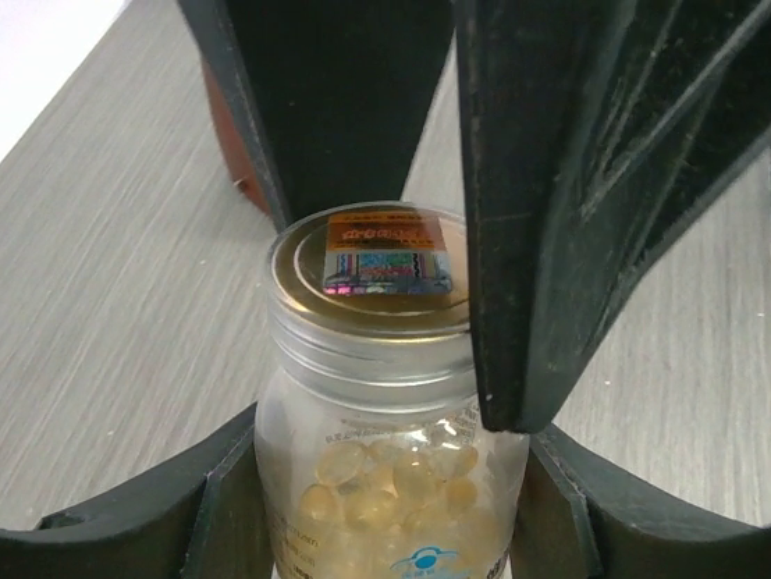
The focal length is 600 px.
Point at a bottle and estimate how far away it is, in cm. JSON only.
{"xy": [390, 476], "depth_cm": 9.6}
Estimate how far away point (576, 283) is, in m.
0.07
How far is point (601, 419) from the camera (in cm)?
39.2
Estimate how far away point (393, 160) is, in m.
0.11
